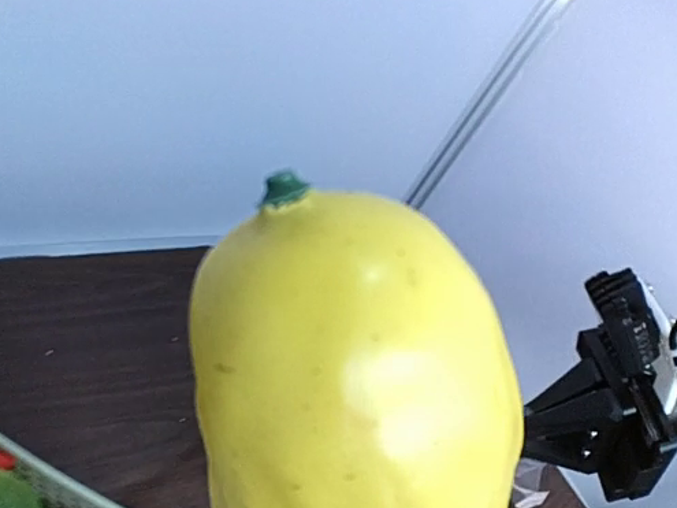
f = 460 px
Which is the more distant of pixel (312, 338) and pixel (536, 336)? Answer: pixel (536, 336)
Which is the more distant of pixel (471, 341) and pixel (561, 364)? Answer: pixel (561, 364)
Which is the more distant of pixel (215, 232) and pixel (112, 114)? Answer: pixel (215, 232)
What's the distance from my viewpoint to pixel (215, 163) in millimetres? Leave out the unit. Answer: 573
